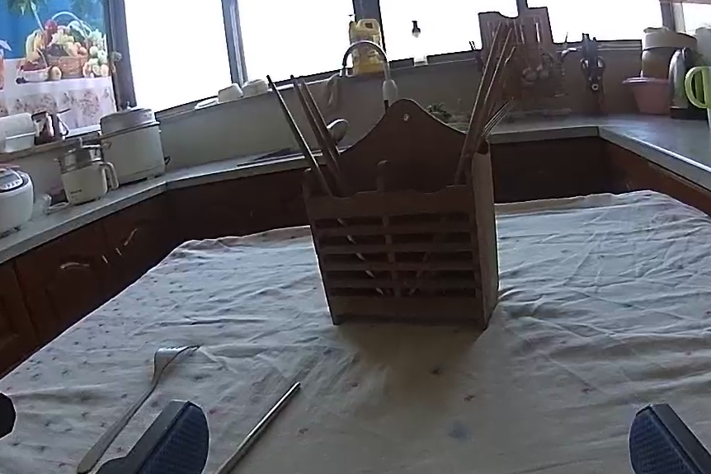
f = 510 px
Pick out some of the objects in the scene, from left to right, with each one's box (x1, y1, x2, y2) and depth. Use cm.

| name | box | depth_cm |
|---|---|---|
| white rice cooker | [100, 108, 166, 185] | 178.4 |
| wooden utensil holder | [304, 101, 499, 327] | 40.7 |
| yellow bottle | [349, 18, 384, 76] | 191.0 |
| pink bowl | [624, 77, 671, 115] | 155.6 |
| electric kettle | [668, 47, 699, 111] | 130.7 |

